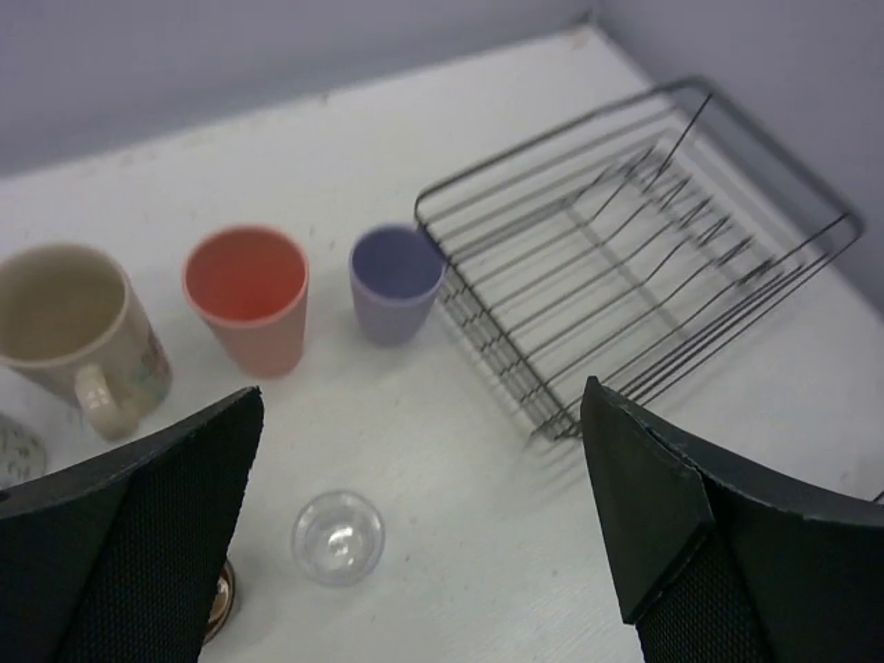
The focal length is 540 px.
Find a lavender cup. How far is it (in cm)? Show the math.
Position in the image: (397, 270)
Edge pixels: (397, 225), (397, 344)
Apparent size = 344 − 225 = 119 px
True size ≈ 10.9 cm
Depth = focal length × true size / apparent size = 540 × 10.9 / 119 = 49.5 cm
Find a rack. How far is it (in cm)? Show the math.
Position in the image: (615, 247)
Edge pixels: (551, 130), (717, 352)
Apparent size = √((717 − 551)² + (352 − 130)²) = 277 px
True size ≈ 34.1 cm
Depth = focal length × true size / apparent size = 540 × 34.1 / 277 = 66.5 cm
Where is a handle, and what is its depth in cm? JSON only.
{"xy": [105, 415], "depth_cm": 33.4}
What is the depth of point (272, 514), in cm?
43.1
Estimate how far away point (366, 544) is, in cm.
43.2
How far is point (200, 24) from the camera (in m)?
0.535
